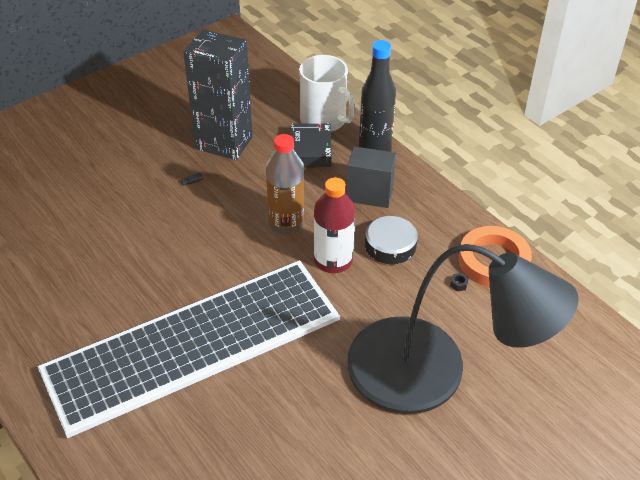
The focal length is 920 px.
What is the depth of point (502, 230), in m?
1.524
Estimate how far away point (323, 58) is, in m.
1.707
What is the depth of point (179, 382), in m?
1.326
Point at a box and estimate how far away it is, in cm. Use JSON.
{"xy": [312, 144], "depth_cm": 166.4}
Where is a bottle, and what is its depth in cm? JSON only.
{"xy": [334, 228], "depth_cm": 141.3}
